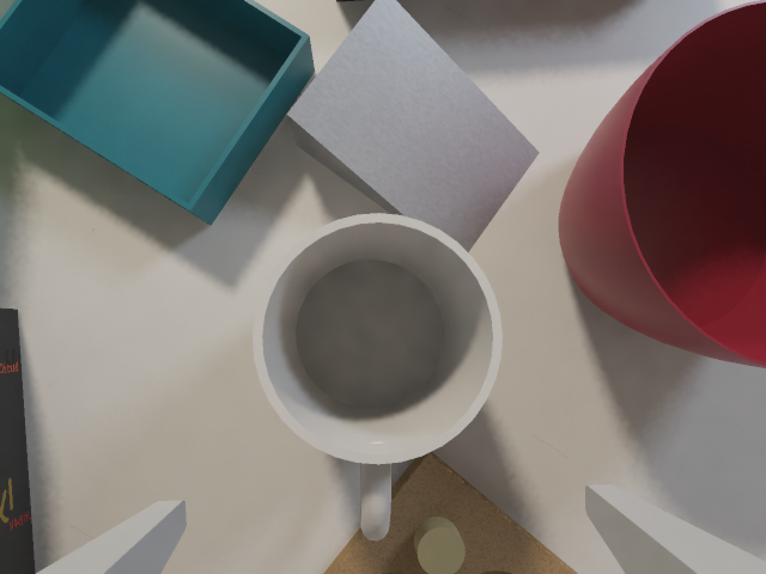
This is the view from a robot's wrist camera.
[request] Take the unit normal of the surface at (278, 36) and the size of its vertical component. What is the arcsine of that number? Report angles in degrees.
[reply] 0 deg.
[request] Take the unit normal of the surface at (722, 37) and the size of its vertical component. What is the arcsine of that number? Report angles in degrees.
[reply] 4 deg.
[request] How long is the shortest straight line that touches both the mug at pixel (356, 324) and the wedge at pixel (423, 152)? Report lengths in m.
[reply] 0.015 metres.
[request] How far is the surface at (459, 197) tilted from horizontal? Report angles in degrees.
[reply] 21 deg.
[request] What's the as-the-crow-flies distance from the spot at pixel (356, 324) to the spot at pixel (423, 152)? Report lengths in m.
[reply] 0.088 metres.
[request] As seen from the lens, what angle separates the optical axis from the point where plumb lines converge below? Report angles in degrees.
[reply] 5 deg.
